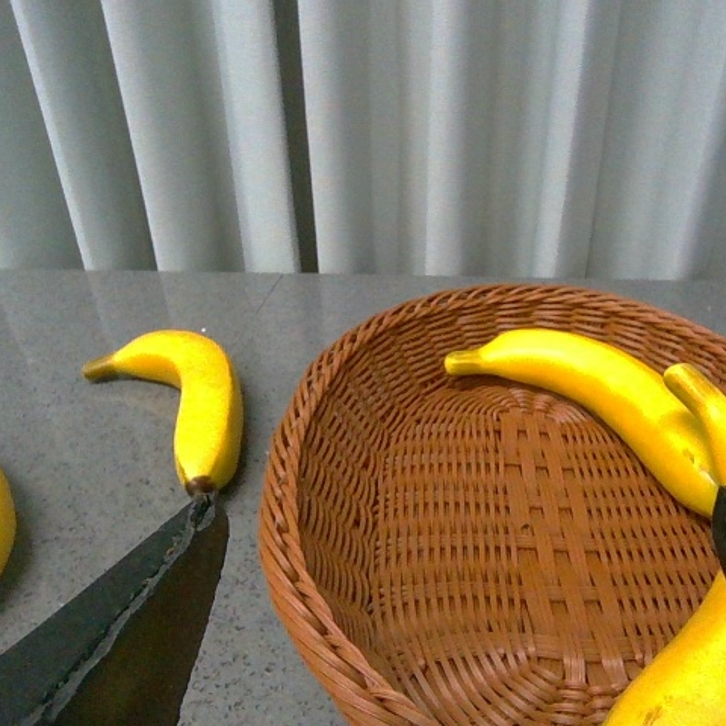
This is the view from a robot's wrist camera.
Would it be wrong to say the banana at 182,359 is in the left half of the picture?
Answer:
No.
To push the basket at 478,560 off the nearer of the photo's left and right edges, which side of it do I poke, right or left?
Answer:
Left.
If grasping right here misses the banana at 182,359, should the retry be further to the left or right in the camera view?
Answer:
Left.
